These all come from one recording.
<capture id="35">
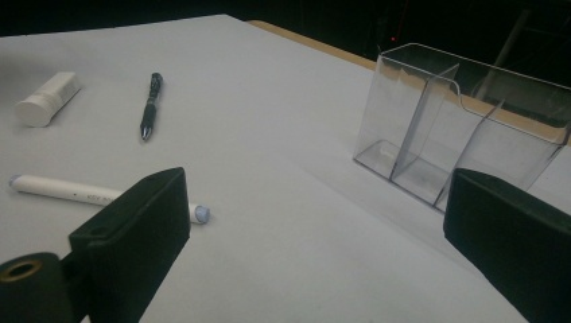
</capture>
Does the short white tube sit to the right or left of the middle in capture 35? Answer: left
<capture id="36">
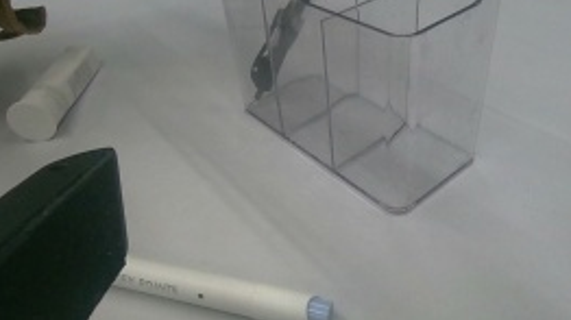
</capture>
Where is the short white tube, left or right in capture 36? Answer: left
